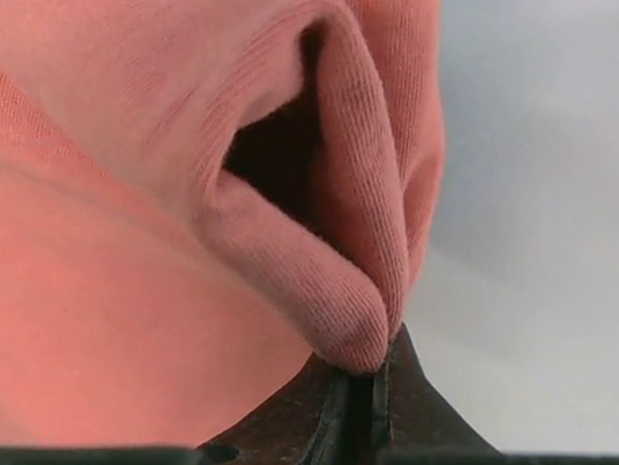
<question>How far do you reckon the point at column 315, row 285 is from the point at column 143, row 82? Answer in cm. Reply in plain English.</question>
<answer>Measured point to point, the point at column 315, row 285 and the point at column 143, row 82 are 4.7 cm apart.</answer>
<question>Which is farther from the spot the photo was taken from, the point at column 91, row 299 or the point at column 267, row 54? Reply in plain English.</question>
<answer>Of the point at column 91, row 299 and the point at column 267, row 54, the one farther from the camera is the point at column 91, row 299.</answer>
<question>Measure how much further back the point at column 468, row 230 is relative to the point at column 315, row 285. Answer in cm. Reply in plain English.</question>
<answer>Depth-wise, the point at column 468, row 230 exceeds the point at column 315, row 285 by 23.9 cm.</answer>
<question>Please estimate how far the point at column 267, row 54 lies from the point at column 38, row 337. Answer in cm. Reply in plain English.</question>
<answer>The point at column 267, row 54 and the point at column 38, row 337 sit about 16.0 cm from each other.</answer>
